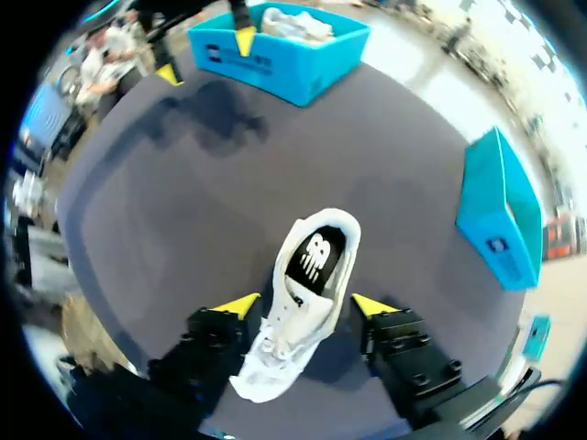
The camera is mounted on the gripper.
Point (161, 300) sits 0.234 metres from the camera.
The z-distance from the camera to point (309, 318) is 0.164 metres.
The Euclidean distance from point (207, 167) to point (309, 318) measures 0.281 metres.
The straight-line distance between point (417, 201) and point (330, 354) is 0.316 metres.
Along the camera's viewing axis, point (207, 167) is 0.288 metres out.
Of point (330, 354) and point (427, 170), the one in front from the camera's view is point (330, 354).
